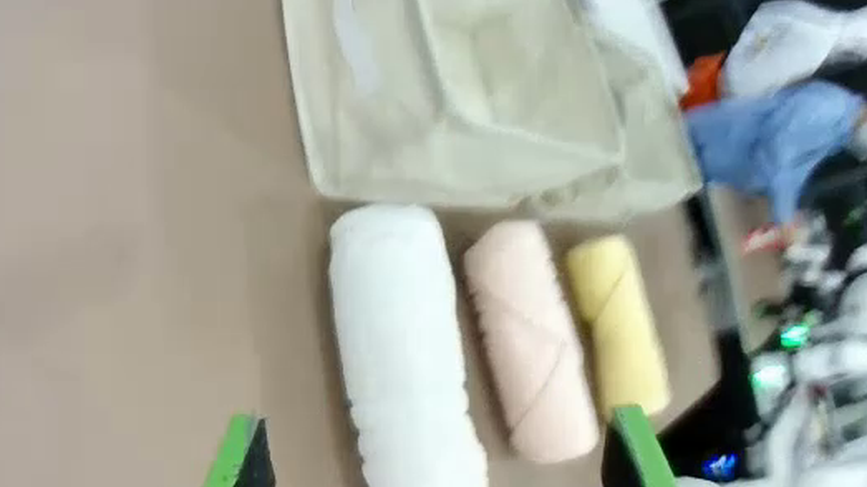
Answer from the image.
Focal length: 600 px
1. Does the cream rolled towel at 527,342 measure less than 15 cm from side to side?
yes
2. which of the white rolled terry towel at 405,356 and the cream rolled towel at 527,342 does the camera see from farther away
cream rolled towel
3. How long is the cream rolled towel at 527,342 physically? (in centimetres)
21.3
4. I want to know how far the pale yellow rolled towel at 617,322 is from the camera. (in centimetres)
63.9
